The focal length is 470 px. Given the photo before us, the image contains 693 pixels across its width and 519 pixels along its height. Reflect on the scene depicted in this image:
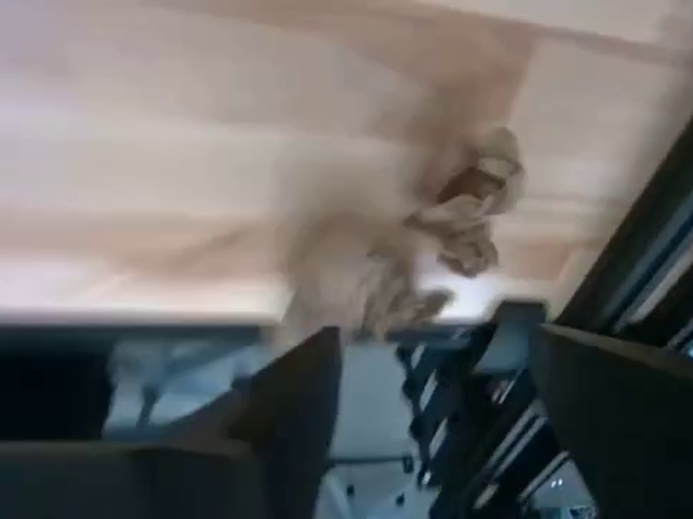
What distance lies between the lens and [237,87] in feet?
0.47

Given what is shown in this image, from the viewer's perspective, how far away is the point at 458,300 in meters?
0.22

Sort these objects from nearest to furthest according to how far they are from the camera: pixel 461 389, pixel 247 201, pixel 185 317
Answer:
pixel 247 201, pixel 185 317, pixel 461 389

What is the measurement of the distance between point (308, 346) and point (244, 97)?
0.09 m

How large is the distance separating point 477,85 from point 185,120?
0.09m

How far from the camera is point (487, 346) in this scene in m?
0.24

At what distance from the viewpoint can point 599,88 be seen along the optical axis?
0.15m

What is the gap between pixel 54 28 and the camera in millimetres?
129

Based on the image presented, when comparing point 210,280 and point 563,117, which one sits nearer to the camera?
point 563,117

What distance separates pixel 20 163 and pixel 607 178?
0.20 meters

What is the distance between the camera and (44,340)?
0.698 feet

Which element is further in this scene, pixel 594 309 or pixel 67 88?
pixel 594 309

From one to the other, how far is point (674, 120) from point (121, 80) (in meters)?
0.18

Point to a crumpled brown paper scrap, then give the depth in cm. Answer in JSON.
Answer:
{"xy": [465, 216], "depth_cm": 18.2}

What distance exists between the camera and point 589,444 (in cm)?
7.2

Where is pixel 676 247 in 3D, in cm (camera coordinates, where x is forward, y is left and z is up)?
(18.0, -13.6, 0.5)

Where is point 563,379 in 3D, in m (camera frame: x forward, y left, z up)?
(0.081, -0.040, -0.022)

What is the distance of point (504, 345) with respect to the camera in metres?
0.24
